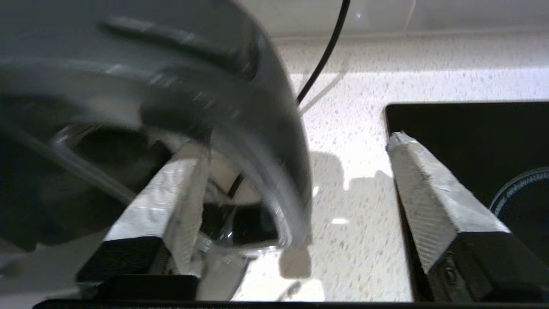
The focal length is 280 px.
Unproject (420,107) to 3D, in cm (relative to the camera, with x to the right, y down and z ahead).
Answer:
(16.4, -5.6, 31.2)

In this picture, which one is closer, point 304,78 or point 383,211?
point 383,211

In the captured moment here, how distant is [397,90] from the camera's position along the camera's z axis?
331 millimetres

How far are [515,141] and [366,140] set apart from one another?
14.7 centimetres

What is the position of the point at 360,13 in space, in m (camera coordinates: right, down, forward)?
(0.094, -0.158, 0.304)

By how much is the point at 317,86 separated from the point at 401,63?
105 millimetres

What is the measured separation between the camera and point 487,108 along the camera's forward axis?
0.993 feet

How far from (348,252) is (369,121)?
0.147m

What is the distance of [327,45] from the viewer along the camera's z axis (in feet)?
1.093

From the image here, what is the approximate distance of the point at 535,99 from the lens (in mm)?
304

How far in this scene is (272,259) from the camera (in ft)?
0.840

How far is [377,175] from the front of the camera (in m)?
0.285

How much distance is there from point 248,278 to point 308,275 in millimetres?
54

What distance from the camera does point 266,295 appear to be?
0.793 feet

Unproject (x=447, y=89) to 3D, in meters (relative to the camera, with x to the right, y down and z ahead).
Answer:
(0.202, -0.080, 0.323)

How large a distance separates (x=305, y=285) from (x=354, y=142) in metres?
0.155

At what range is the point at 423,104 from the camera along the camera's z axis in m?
0.314

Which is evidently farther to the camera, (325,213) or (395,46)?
(395,46)

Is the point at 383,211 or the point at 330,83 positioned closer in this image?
the point at 383,211

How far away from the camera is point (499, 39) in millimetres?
313

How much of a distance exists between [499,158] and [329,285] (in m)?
0.211
